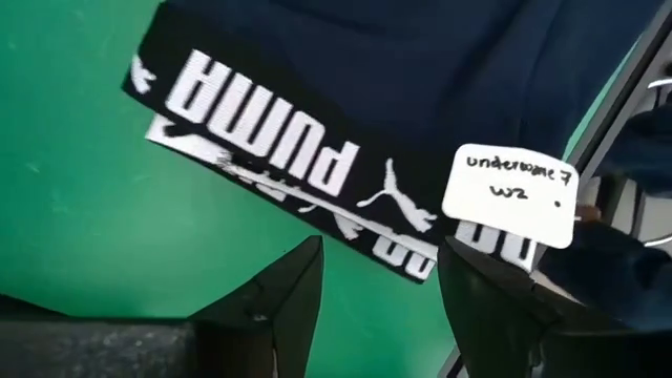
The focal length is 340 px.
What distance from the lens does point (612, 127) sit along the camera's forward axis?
0.607 feet

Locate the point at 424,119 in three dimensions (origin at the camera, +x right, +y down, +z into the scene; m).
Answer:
(0.042, -0.036, 0.166)

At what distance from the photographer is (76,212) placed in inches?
6.72

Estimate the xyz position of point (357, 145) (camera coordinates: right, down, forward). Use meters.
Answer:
(0.008, -0.021, 0.151)

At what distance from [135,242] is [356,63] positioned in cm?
14.5

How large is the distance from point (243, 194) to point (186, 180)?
1.14 inches

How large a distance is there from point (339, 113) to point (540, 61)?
10.0cm

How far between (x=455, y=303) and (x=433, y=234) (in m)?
0.054

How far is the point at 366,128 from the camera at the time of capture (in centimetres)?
15.5

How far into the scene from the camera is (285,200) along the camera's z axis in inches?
6.78

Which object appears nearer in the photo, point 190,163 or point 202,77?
point 202,77

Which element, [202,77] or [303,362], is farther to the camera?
[202,77]

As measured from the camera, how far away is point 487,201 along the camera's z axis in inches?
5.32

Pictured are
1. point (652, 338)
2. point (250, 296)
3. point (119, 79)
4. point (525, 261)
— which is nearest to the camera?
point (652, 338)

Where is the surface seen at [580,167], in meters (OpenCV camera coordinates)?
(0.136, -0.014, 0.190)

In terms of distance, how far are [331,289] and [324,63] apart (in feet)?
0.396

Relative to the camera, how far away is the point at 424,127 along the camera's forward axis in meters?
0.166

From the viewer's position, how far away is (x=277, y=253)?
0.186 metres

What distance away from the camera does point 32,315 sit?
0.580 feet

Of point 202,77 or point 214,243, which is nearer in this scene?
point 202,77

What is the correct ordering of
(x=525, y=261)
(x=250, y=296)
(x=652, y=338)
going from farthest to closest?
(x=525, y=261) > (x=250, y=296) > (x=652, y=338)

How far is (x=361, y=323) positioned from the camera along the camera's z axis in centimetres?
20.1

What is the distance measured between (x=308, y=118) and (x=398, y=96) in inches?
1.98
